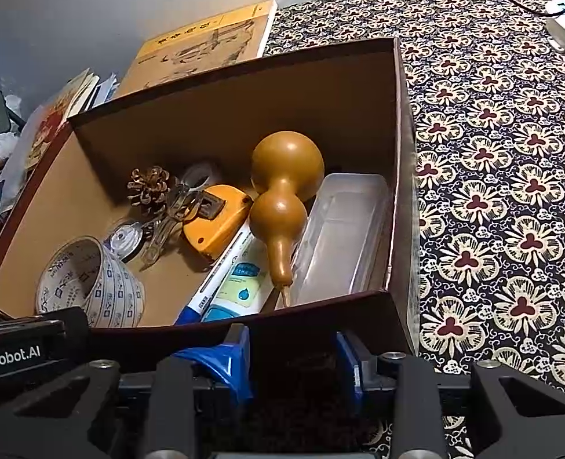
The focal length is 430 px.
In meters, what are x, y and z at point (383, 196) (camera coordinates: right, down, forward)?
(0.071, -0.023, 0.299)

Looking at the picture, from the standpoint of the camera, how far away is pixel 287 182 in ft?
1.001

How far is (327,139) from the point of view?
353 millimetres

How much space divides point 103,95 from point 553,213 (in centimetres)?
68.1

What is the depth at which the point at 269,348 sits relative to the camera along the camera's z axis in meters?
0.203

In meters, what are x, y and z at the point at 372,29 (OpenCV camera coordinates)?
(0.110, -0.248, 0.488)

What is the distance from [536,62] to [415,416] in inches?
16.73

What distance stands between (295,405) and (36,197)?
0.284m

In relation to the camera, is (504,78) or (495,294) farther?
(504,78)

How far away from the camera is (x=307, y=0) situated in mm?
604

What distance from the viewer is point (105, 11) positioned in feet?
2.120

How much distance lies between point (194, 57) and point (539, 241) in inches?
20.03

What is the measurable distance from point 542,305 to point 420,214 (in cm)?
11.4

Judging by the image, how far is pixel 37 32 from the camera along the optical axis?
2.223ft

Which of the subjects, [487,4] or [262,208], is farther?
[487,4]

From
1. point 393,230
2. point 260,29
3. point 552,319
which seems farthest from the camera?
point 260,29

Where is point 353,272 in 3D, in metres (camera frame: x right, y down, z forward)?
(0.045, 0.027, 0.270)

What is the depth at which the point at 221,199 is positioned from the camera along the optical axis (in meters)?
0.358

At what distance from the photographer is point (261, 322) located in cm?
17.9

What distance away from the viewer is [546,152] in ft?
0.974

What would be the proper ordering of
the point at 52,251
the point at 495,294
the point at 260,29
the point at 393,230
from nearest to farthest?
the point at 393,230
the point at 495,294
the point at 52,251
the point at 260,29

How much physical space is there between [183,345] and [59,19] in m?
0.737

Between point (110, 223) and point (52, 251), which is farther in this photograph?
point (110, 223)
